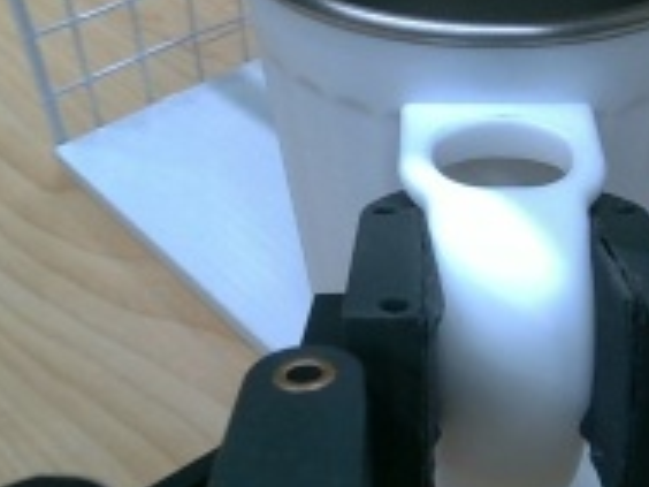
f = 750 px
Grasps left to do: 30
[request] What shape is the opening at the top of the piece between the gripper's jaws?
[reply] The opening looks oval.
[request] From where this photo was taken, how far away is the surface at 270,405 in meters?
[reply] Approx. 0.064 m
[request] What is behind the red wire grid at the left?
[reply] The wire grid is grey, not red
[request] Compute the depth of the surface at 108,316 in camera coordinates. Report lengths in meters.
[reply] Approx. 0.270 m
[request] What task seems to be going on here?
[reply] Gripping a white object
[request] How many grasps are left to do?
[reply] There are 30 grasps left to do.
